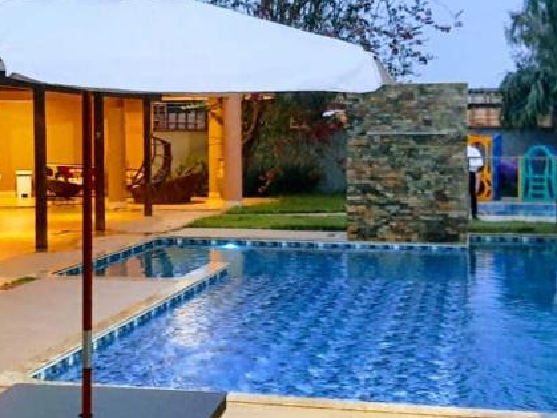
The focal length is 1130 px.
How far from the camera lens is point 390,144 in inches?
709

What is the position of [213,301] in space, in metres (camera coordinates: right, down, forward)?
(-0.71, 0.99, 12.28)

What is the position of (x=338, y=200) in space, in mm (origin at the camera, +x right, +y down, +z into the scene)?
(1341, -208, 26291)

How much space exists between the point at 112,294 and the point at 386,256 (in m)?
6.29

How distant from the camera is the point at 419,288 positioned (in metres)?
13.8

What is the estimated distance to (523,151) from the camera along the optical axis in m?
30.1

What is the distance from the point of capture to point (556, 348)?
10372mm

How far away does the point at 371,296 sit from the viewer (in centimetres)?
1312

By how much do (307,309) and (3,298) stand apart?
10.4ft

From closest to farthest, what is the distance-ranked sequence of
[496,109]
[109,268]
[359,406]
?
[359,406] → [109,268] → [496,109]

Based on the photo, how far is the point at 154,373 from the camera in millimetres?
8721

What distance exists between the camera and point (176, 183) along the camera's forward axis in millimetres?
24778

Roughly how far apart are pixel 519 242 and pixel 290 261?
160 inches

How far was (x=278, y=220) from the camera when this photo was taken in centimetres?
2035

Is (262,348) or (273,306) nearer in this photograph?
(262,348)

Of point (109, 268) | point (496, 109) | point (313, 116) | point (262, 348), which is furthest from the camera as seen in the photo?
point (496, 109)

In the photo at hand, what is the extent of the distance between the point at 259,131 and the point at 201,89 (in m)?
23.5

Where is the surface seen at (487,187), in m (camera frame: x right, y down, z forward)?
(4.56, -0.51, 25.82)

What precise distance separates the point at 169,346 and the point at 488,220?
1192 cm

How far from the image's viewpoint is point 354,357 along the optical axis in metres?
9.67

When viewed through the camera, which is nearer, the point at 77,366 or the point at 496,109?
the point at 77,366

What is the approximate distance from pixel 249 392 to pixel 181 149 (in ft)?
67.2

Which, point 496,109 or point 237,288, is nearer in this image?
point 237,288
